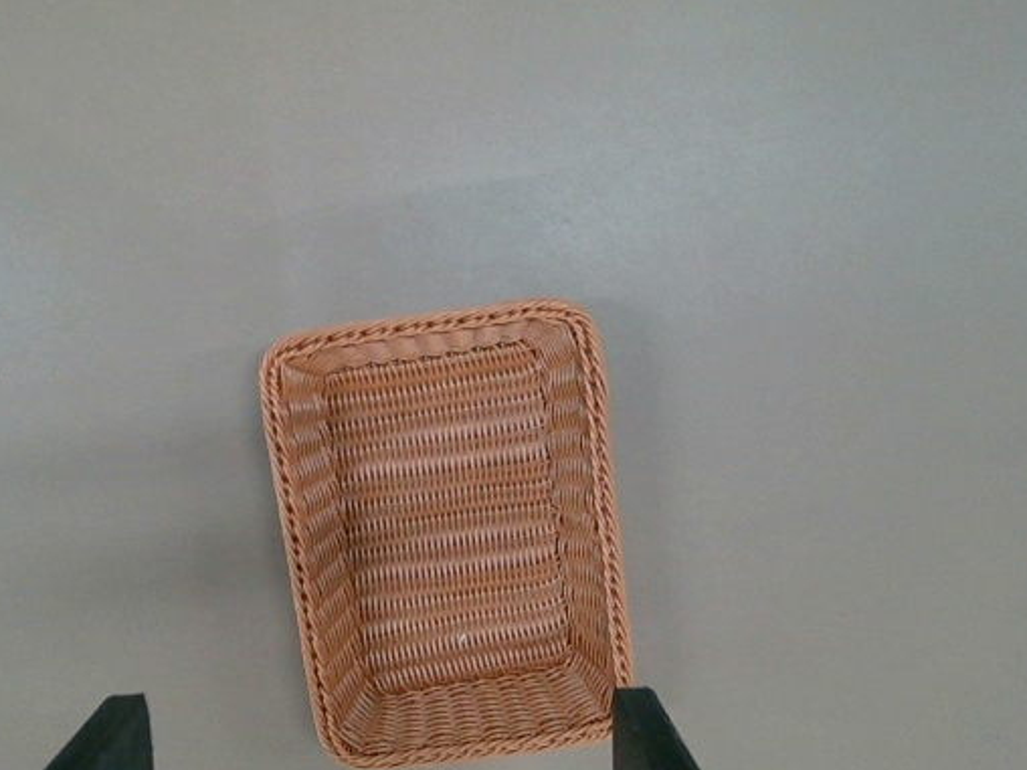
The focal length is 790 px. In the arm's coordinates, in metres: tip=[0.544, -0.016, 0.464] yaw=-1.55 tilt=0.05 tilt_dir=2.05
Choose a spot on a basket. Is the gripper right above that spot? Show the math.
Basket: pixel (441, 441)
Going straight down, the gripper lands at: (439, 420)
Gap right in the image: about 0.002 m
Gap up in the image: about -0.015 m
Image right, in the arm's axes = (cos(yaw), sin(yaw)) = (cos(-1.55), sin(-1.55)) = (0.021, -1.000)
Image up, in the arm's axes = (-sin(yaw), cos(yaw)) = (1.000, 0.021)
Move = gap right * image right + gap up * image up = 0.002 * (0.021, -1.000) + (-0.015) * (1.000, 0.021) = (-0.015, -0.002) m
Goal = tip + move = (0.544, -0.016) + (-0.015, -0.002) = (0.529, -0.018) m
Distance to move = sqrt((-0.015)^2 + (-0.002)^2) = 0.015 m
Lined up (within 0.02 m)? 0.015 < 0.02, so yes
